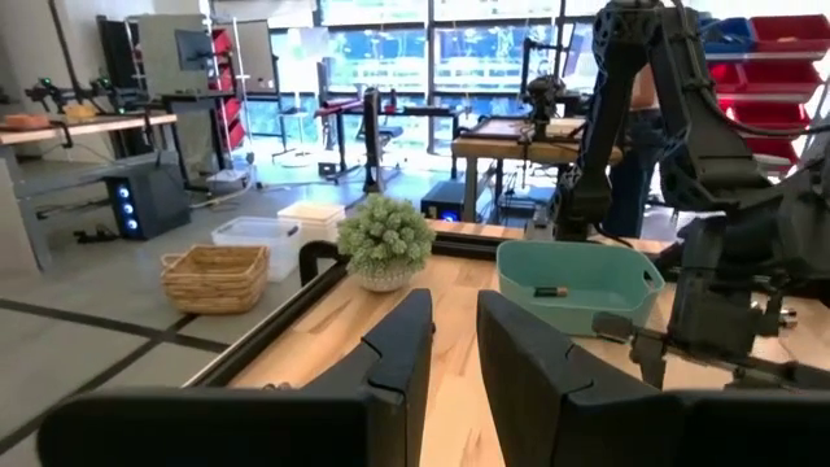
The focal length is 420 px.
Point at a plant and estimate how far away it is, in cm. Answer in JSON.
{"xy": [387, 235], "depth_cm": 59.7}
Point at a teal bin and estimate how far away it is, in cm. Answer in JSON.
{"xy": [610, 276], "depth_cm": 62.9}
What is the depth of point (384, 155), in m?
5.08
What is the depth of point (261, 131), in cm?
521.0
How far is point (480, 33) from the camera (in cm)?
428.7
